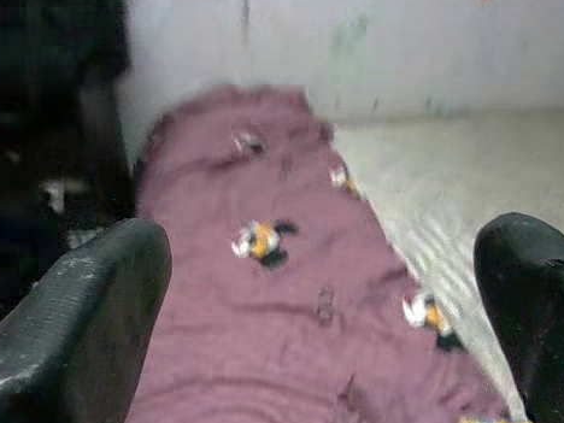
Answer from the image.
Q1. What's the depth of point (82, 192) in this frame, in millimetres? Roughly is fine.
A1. about 1150mm

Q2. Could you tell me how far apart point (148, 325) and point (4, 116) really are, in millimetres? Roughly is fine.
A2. about 1075mm

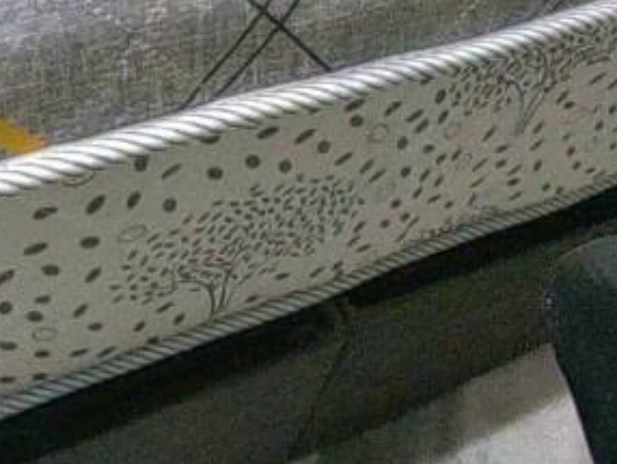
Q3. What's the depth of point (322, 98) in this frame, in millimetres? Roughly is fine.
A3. about 284mm

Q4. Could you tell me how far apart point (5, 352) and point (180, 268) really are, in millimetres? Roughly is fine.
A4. about 69mm

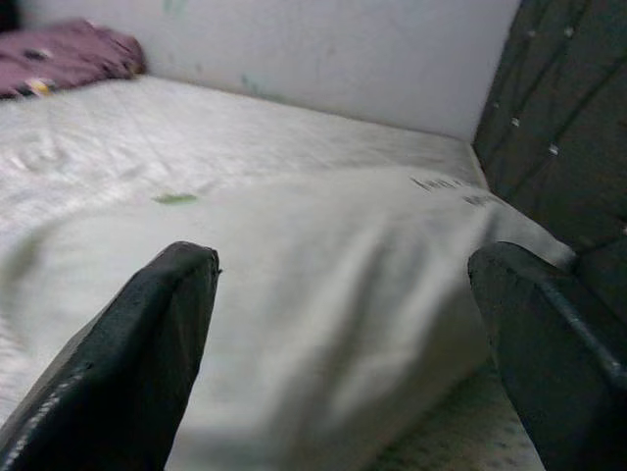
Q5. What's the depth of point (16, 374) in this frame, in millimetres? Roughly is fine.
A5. about 360mm

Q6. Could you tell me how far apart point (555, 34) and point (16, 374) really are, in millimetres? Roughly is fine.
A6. about 979mm

